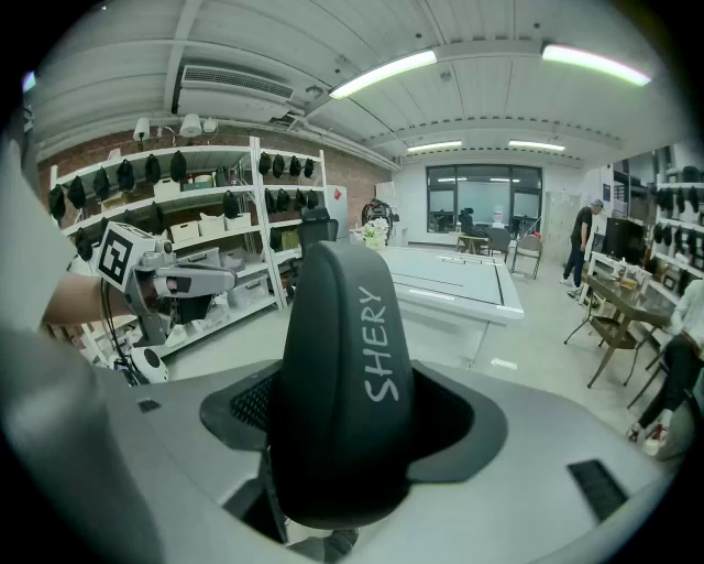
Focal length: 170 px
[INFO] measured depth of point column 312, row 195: 6 ft
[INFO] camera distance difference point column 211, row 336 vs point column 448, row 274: 3 ft
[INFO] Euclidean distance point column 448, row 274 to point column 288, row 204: 6 ft
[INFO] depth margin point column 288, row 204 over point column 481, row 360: 5 ft
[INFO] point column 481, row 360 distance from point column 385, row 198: 15 ft
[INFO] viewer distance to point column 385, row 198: 14 ft
